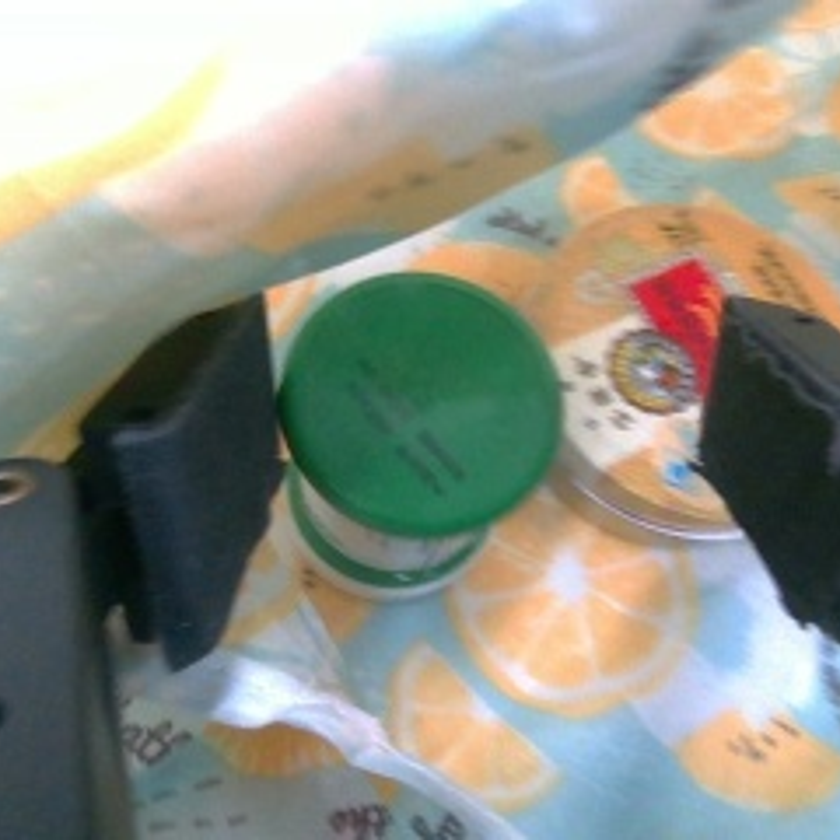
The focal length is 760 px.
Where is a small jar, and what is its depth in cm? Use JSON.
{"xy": [418, 421], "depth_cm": 10.8}
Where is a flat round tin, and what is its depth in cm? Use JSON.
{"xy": [652, 397], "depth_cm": 14.6}
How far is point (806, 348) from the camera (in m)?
0.090
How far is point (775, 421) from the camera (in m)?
0.090
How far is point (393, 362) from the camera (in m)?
0.112
